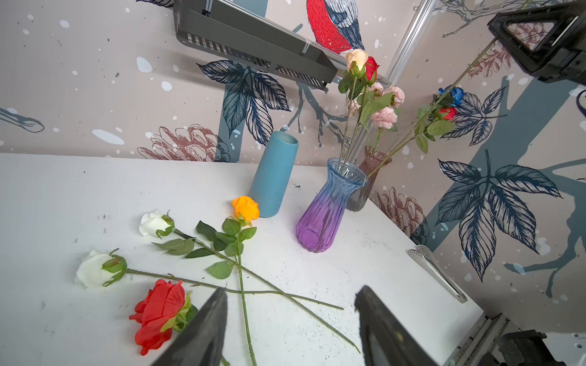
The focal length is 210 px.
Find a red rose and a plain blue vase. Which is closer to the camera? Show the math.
Red rose: pixel (161, 305), depth ≈ 29.3 cm
Plain blue vase: pixel (275, 166), depth ≈ 50.6 cm
Compare the depths: 29.3 < 50.6
Closer: red rose
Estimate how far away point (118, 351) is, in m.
0.278
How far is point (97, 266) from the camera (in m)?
0.313
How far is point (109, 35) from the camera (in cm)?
45.2
